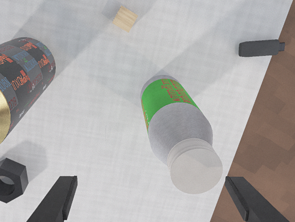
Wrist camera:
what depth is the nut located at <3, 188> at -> 30.9 cm.
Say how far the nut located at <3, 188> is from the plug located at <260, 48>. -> 30.2 cm.
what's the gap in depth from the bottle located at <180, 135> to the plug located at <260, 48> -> 10.1 cm.
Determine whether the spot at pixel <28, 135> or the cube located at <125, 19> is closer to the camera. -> The cube located at <125, 19>.
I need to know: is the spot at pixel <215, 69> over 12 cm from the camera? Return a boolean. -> True
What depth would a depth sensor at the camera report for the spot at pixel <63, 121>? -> 29.7 cm.
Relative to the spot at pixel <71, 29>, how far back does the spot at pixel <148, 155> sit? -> 5.5 cm.
